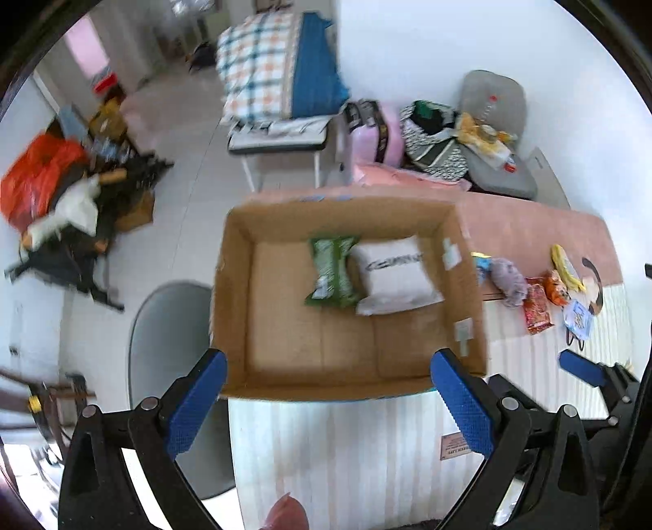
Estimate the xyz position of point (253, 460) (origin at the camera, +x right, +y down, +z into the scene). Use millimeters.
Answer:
(-119, 297, 309)

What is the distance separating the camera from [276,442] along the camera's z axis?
12.66 inches

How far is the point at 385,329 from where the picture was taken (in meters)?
0.373

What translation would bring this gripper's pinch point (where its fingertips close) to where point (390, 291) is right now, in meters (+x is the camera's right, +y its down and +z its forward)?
(0.088, -0.014, 0.209)

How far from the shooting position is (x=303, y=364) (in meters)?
0.356

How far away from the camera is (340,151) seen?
1281 mm

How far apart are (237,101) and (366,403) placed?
1099 millimetres

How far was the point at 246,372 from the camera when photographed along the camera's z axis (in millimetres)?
346

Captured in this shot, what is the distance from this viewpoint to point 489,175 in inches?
33.28

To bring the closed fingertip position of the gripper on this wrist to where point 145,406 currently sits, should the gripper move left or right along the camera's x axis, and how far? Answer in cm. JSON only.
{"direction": "left", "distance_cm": 6.4}

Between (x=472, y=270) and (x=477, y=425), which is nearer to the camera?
(x=477, y=425)

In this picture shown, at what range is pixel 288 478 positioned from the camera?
300 mm

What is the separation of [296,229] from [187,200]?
1.316 metres

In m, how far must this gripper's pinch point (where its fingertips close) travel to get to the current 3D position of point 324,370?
0.245

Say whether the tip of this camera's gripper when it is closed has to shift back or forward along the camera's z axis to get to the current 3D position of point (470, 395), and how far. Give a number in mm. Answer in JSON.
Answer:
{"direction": "back", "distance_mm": 58}

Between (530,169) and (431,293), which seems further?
(530,169)

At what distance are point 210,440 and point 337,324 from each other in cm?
28.9

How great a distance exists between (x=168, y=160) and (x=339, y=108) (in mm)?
1438

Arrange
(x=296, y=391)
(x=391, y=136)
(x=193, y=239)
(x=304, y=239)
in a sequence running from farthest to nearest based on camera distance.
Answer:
1. (x=193, y=239)
2. (x=391, y=136)
3. (x=304, y=239)
4. (x=296, y=391)

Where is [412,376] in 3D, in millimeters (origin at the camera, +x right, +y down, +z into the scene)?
(130, 154, 346)

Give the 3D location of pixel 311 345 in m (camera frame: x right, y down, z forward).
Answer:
(-0.024, 0.104, 0.366)

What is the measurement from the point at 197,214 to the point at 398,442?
1.456 m

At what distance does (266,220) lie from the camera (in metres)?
0.363

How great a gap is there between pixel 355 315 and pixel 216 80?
9.747 ft

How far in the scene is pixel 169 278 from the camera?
117.0 centimetres

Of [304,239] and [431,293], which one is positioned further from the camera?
[304,239]

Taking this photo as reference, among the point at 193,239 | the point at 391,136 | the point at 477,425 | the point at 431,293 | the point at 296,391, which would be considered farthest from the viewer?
the point at 193,239
